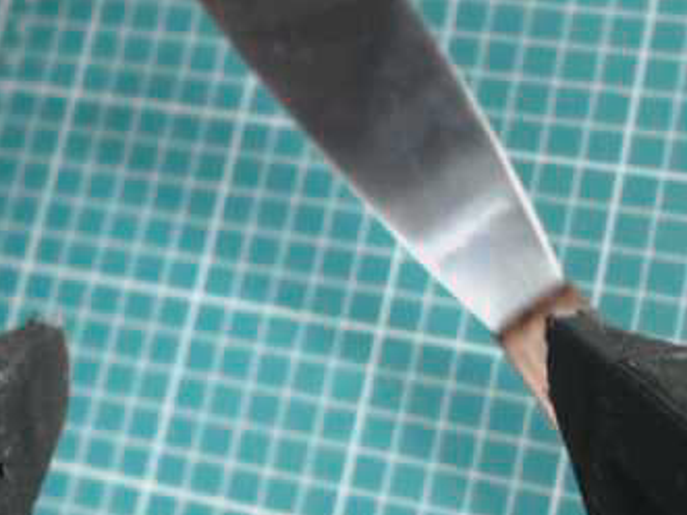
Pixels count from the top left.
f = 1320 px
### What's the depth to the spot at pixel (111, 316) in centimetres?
As far as I can tell, the spot at pixel (111, 316) is 33.5 cm from the camera.

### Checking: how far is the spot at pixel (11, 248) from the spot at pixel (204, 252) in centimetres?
The distance of the spot at pixel (11, 248) from the spot at pixel (204, 252) is about 5.4 cm.

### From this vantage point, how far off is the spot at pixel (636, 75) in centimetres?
The spot at pixel (636, 75) lies at roughly 31.6 cm from the camera.

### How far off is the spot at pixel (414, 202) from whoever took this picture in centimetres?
From where the picture was taken, the spot at pixel (414, 202) is about 31.0 cm away.

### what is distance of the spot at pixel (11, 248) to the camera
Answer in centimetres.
The z-distance from the camera to the spot at pixel (11, 248) is 34.7 cm.

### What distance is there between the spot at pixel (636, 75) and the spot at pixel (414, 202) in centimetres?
Between the spot at pixel (636, 75) and the spot at pixel (414, 202), the distance is 6.1 cm.

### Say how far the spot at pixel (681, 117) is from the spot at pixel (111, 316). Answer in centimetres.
The real-world distance between the spot at pixel (681, 117) and the spot at pixel (111, 316) is approximately 14.8 cm.

